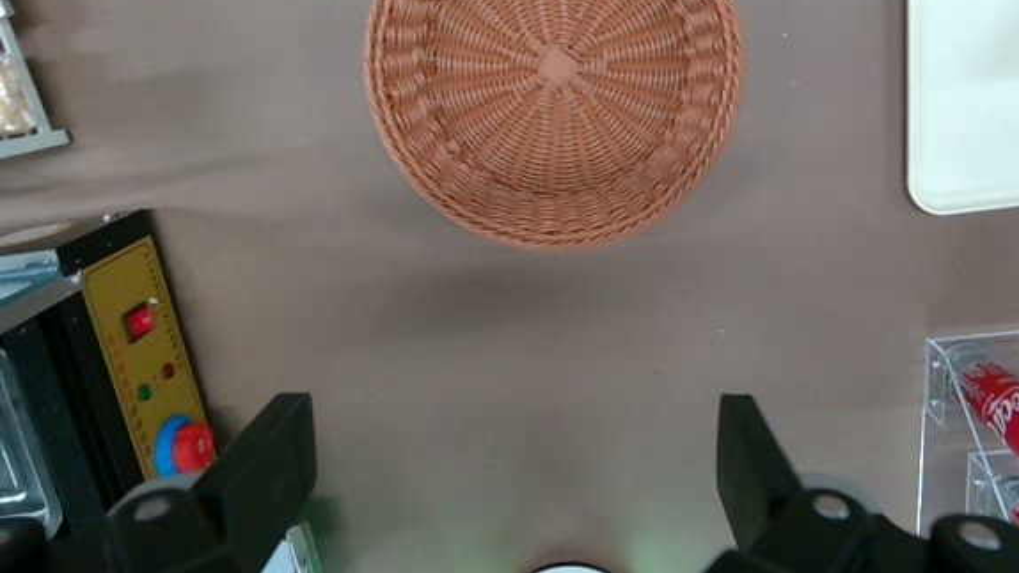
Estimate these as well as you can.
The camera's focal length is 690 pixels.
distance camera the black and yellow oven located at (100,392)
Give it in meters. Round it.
0.52 meters

